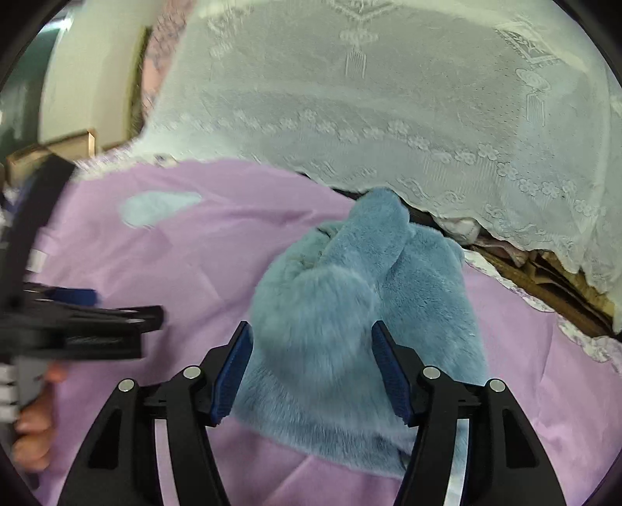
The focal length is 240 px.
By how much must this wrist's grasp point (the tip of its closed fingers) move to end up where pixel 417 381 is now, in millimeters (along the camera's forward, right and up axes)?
(-58, 36, -4)

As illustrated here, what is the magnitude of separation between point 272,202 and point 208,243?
6.27 inches

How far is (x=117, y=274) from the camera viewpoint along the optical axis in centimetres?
19.2

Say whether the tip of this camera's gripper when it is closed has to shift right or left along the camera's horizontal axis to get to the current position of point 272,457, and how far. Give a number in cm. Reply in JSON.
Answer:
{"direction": "left", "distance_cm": 2.7}

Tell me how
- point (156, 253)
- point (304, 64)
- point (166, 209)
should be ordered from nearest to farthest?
1. point (156, 253)
2. point (166, 209)
3. point (304, 64)

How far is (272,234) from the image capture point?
327 millimetres

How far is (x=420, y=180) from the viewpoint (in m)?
0.496

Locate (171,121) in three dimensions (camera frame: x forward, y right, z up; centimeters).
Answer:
(62.6, -49.9, 50.7)

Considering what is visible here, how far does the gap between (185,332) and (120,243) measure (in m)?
0.178

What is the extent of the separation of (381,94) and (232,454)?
654 millimetres

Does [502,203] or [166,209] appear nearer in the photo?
[166,209]

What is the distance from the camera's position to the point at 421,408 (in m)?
0.060

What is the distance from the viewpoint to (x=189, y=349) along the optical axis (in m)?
0.165

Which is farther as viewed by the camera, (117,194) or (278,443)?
(117,194)

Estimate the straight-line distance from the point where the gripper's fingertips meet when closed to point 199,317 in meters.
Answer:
0.117

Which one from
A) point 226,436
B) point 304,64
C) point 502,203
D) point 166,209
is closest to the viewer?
point 226,436

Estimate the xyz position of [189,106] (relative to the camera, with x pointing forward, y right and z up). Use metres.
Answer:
(0.601, -0.417, 0.539)

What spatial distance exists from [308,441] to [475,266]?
0.428 meters

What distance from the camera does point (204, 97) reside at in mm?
583

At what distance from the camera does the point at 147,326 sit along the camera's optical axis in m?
0.124

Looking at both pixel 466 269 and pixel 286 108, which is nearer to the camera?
pixel 466 269

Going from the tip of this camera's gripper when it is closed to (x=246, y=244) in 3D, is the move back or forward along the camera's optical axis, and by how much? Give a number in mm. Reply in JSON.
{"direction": "forward", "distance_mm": 162}

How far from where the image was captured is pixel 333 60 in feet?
1.434

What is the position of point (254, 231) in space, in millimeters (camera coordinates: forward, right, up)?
(319, -80, 46)

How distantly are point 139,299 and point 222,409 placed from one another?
17.2 cm

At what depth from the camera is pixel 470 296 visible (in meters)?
0.286

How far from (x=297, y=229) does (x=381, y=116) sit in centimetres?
36.9
